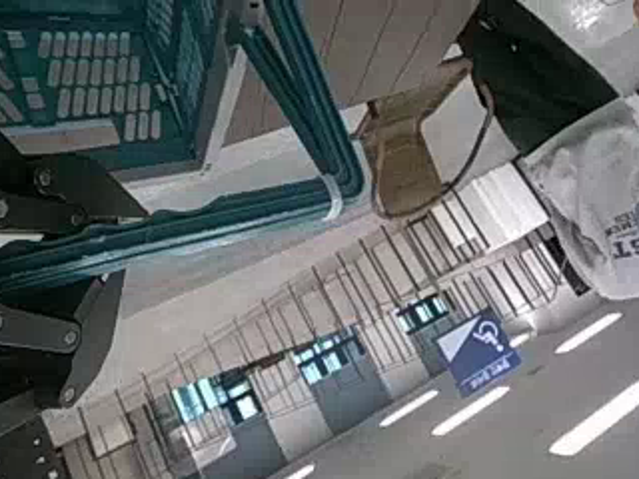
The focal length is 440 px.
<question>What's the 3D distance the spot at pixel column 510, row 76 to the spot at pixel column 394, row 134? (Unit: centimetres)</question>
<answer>approximately 48.9cm</answer>
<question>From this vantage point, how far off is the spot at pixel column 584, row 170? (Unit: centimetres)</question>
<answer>approximately 149.7cm</answer>
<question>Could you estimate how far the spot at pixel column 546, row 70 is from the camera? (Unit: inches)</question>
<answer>approximately 63.3in</answer>
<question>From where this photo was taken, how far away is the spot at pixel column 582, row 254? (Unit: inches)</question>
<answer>approximately 62.1in</answer>
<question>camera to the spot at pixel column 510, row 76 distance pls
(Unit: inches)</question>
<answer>approximately 64.2in</answer>
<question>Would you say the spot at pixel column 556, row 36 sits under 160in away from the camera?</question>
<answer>yes</answer>
